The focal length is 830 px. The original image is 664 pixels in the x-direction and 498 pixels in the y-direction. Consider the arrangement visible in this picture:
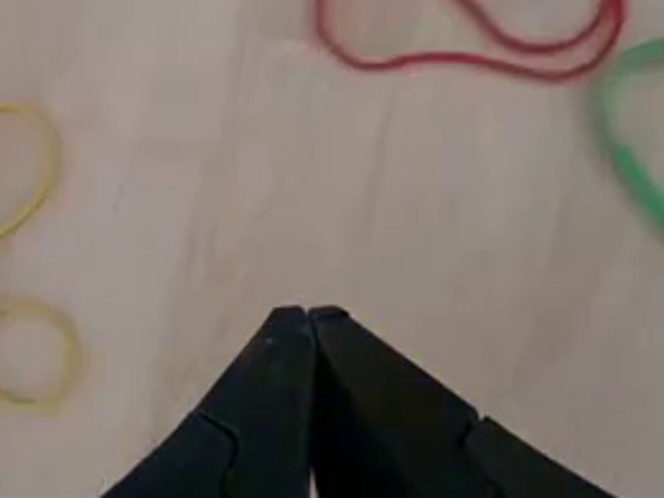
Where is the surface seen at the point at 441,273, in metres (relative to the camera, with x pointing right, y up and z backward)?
(0.027, -0.006, -0.217)

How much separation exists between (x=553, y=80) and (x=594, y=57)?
11 millimetres

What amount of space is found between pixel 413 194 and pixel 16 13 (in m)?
0.12

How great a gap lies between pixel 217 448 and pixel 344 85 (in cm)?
16.2

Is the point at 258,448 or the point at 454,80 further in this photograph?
the point at 454,80

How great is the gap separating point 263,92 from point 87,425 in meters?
0.10

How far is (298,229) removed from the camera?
0.713 ft

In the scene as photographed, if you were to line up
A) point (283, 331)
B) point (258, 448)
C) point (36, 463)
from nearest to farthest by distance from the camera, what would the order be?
point (258, 448) < point (283, 331) < point (36, 463)

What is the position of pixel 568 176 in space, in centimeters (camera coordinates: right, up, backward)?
(5.8, 1.9, -21.8)

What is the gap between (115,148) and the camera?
0.714 feet

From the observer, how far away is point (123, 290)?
0.22 metres

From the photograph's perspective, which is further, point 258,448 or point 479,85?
point 479,85

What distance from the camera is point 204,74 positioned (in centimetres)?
21.8

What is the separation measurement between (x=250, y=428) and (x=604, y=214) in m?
0.17

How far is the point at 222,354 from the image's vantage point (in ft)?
0.71

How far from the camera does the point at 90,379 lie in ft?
0.71

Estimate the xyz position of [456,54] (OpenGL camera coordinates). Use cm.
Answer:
(3.1, 5.0, -21.7)

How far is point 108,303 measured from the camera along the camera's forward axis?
21.7cm

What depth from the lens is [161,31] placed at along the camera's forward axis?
0.22m

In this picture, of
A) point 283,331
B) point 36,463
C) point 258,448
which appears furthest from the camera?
point 36,463

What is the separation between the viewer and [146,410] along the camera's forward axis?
0.22 meters

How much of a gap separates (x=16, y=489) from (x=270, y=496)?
0.591 feet

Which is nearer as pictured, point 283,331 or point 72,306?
point 283,331
